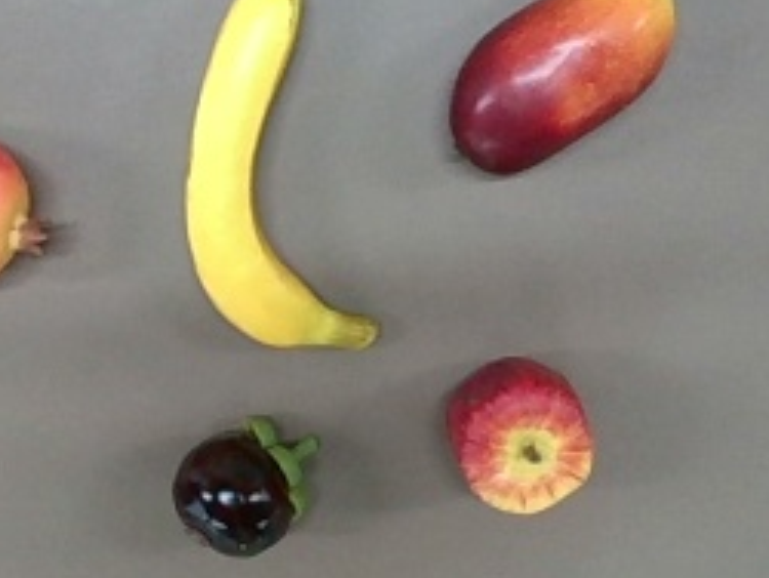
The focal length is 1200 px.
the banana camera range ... 0.57 m
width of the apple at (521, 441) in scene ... 0.06 m
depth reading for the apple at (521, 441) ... 0.54 m
